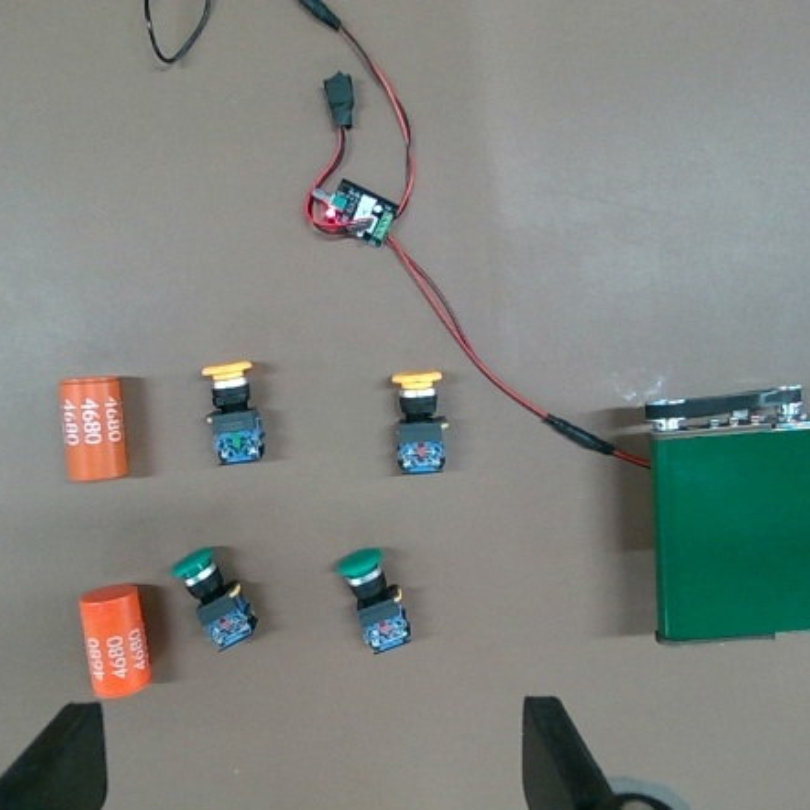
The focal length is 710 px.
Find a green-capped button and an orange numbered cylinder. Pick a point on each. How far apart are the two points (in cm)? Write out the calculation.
Green-capped button: at (360, 563), depth ≈ 56.5 cm
Orange numbered cylinder: at (90, 402), depth ≈ 54.3 cm
Gap across the image ≈ 24.2 cm
Depth gap = 56.5 − 54.3 = 2.2 cm
Total distance = √(gap across the image² + depth gap²) = √(24.2² + 2.2²) = 24.3 cm
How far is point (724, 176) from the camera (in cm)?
53.8
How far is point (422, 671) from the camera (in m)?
0.601
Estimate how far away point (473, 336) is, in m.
0.562
